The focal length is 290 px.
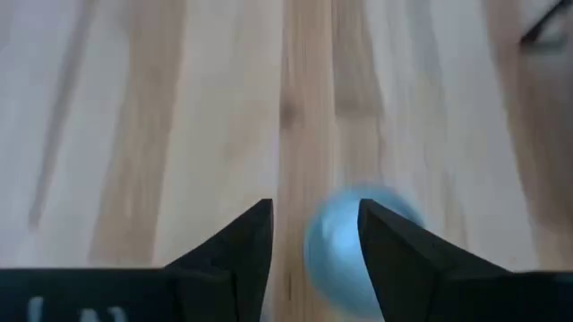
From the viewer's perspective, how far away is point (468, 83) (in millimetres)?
234

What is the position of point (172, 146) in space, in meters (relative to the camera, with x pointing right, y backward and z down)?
(-0.093, -0.230, -0.014)

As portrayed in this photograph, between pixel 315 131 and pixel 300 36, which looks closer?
pixel 315 131

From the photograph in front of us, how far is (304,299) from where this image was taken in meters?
0.192

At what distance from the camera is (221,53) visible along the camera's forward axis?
0.254 metres

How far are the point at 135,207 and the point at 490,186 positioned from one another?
10.17 inches

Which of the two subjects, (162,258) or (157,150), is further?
(157,150)

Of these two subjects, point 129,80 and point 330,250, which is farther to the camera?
point 129,80

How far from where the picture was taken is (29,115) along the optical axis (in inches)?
9.62

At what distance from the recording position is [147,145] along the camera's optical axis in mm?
231

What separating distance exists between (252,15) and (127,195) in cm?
18.7

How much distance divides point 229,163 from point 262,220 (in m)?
0.143

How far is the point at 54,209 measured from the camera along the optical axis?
218mm

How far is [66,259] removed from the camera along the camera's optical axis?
20.7 cm

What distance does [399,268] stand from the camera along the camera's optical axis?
0.075 metres

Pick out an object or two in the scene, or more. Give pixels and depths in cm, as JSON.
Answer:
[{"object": "blue-topped can", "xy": [345, 246], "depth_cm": 19.8}]

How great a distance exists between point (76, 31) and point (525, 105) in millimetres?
392

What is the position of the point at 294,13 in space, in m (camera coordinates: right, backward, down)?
(0.003, -0.264, -0.135)
